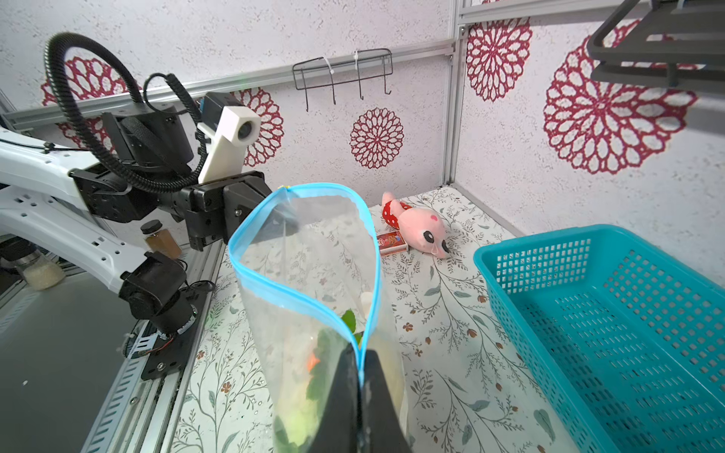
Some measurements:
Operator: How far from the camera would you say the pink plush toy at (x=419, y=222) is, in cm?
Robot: 54.5 centimeters.
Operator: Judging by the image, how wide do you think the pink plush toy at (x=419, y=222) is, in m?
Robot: 0.081 meters.
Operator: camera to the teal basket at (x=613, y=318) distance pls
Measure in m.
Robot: 0.413 meters.
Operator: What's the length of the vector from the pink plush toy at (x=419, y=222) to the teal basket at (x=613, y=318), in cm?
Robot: 34.8 centimeters.
